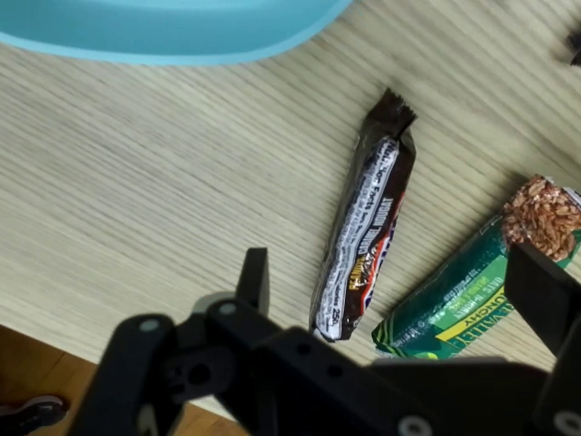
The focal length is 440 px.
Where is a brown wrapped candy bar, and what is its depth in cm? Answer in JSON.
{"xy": [364, 229], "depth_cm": 20.4}
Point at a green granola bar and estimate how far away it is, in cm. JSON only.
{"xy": [452, 297], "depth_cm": 22.6}
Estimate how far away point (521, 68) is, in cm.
19.3
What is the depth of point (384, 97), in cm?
19.8
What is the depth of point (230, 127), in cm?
21.0
